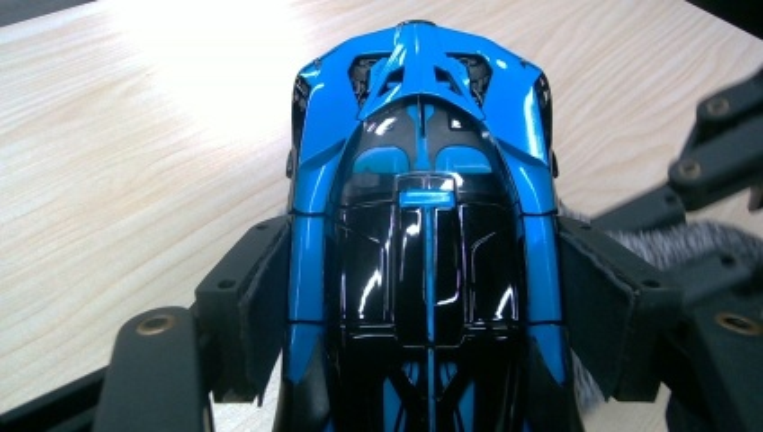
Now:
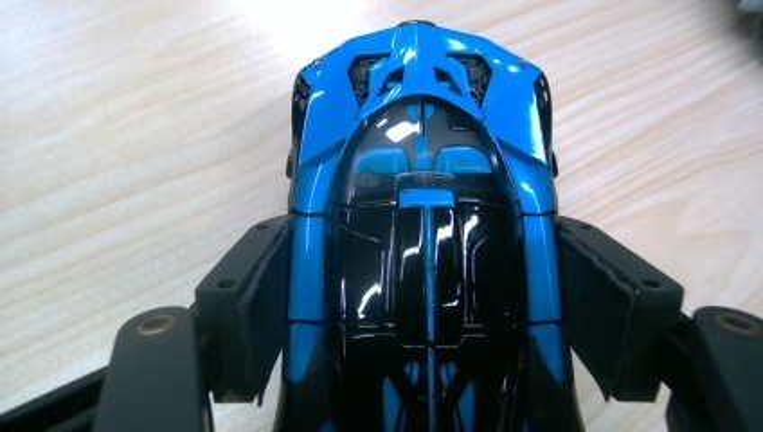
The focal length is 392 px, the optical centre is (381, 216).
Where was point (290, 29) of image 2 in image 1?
[108, 204]
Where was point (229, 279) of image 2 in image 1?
on the gripper
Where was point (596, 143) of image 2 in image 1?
hidden
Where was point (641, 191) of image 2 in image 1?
hidden
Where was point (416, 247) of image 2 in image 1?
moved
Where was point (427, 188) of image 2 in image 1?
moved
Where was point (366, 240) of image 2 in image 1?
moved
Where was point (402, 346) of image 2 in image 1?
moved
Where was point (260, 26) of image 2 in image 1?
[80, 204]
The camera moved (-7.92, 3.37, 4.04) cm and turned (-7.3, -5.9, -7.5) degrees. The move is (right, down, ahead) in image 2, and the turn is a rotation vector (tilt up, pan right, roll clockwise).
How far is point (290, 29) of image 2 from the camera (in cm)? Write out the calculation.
Match in image 1: (108, 204)
Lens distortion: small
Without the rotation = (108, 204) rotated by (7.3, 5.9, 7.5) degrees = (167, 124)
Shift in x = 167 − 290 = -123 px
Pixels from centre = 167 − 381 = -214 px
Depth = (focal length × move right − pixels from centre × move ahead) ÷ shift = (392 × (-7.92) − (-214) × 4.04) ÷ (-123) = (-3104.64 − (-864.56)) ÷ (-123) = -2240.08 ÷ (-123) = 18.2 cm
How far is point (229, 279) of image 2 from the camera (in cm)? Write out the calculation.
Match in image 1: it moves with the camera, so can't triangulate
Depth ≈ 6.6 cm
